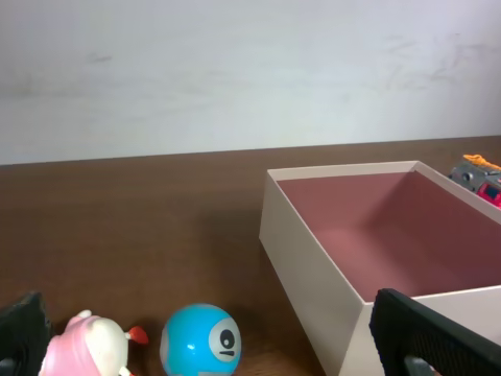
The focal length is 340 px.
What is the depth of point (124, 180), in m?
0.537
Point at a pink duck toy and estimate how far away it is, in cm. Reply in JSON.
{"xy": [93, 348], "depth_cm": 22.8}
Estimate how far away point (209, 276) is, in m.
0.354
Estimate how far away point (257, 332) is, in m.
0.295
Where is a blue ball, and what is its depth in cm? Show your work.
Position in the image: (200, 339)
Opposite edges: (161, 339), (240, 339)
Size in the image = 240 - 161 = 79 px
Actual size ≈ 5.6 cm
Distance from the camera = focal length × actual size / size in the image = 340 × 5.6 / 79 = 24.1 cm
